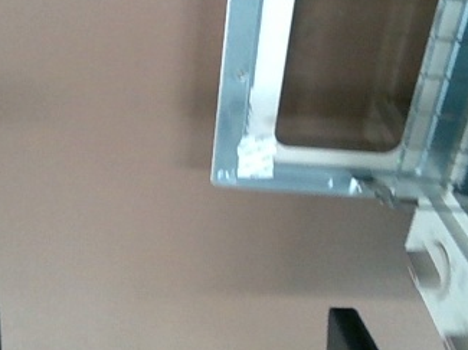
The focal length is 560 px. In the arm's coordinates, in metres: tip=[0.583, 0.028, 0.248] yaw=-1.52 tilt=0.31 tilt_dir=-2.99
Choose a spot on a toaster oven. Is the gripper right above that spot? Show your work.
Toaster oven: pixel (444, 45)
Going straight down, the gripper lands at: (182, 40)
Error right in the image ≈ 0.166 m
Error up in the image ≈ 0.002 m
Image right, in the arm's axes = (cos(yaw), sin(yaw)) = (cos(-1.52), sin(-1.52)) = (0.051, -0.999)
Image up, in the arm's axes = (-sin(yaw), cos(yaw)) = (0.999, 0.051)
Move = error right × image right + error up × image up = 0.166 × (0.051, -0.999) + 0.002 × (0.999, 0.051) = (0.010, -0.166) m
Goal = tip + move = (0.583, 0.028) + (0.010, -0.166) = (0.593, -0.138) m
Distance to move = √(0.010² + (-0.166)²) = 0.166 m
Lined up (within 0.02 m)? 0.166 ≥ 0.02, so no
